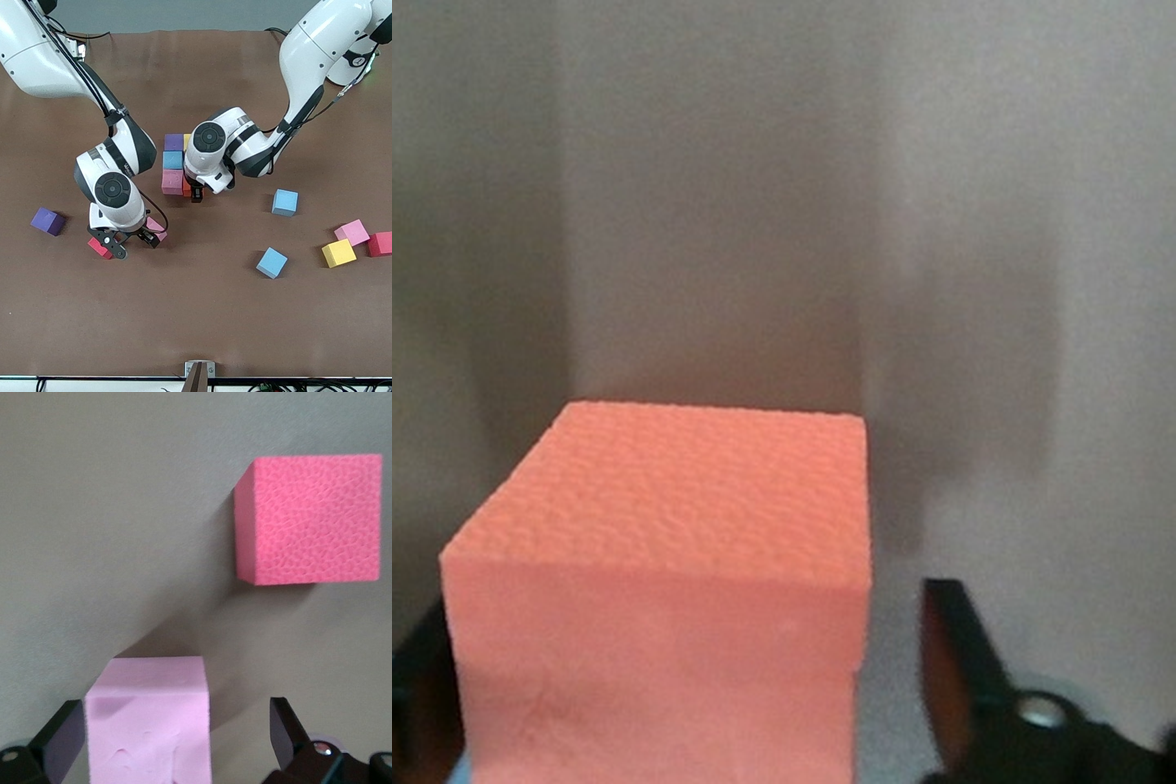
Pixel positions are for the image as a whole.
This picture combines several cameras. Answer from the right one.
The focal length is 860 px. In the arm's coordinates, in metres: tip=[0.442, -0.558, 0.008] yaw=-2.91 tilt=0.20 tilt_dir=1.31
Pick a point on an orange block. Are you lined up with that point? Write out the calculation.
Orange block: at (670, 625)
Where the gripper would land: (708, 639)
Offset right in the picture ≈ 0.003 m
Offset up in the picture ≈ 0.034 m
Picture right, in the arm's axes = (cos(yaw), sin(yaw)) = (cos(-2.91), sin(-2.91)) = (-0.973, -0.230)
Picture up, in the arm's axes = (-sin(yaw), cos(yaw)) = (0.230, -0.973)
Move = offset right · picture right + offset up · picture up = 0.003 · (-0.973, -0.230) + 0.034 · (0.230, -0.973) = (0.005, -0.034) m
New position = tip + move = (0.442, -0.558) + (0.005, -0.034) = (0.447, -0.592) m
Length of the move = √(0.005² + (-0.034)²) = 0.034 m
Lined up (within 0.02 m)? 0.034 ≥ 0.02, so no
